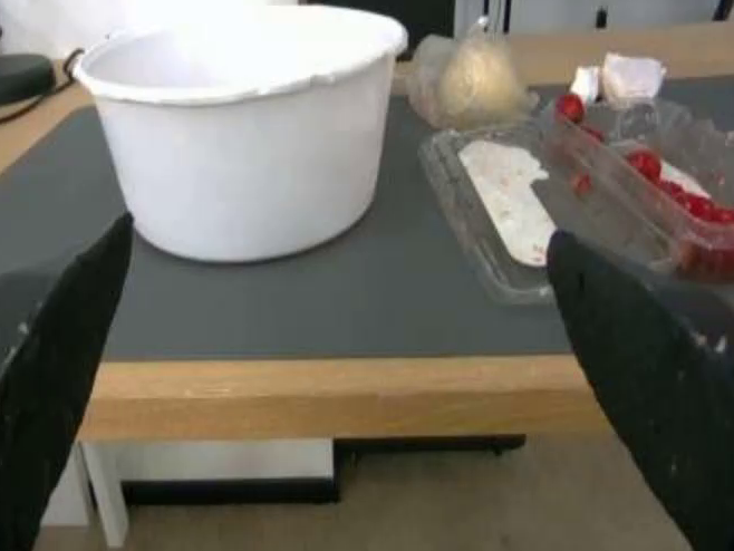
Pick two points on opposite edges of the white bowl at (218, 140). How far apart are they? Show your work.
Physical size ≈ 17.9 cm
Endpoints: (115, 164), (387, 102)
Apparent size = √((387 − 115)² + (164 − 102)²) = 279 px
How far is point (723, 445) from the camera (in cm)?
7.7
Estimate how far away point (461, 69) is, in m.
0.48
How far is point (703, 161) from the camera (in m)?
0.39
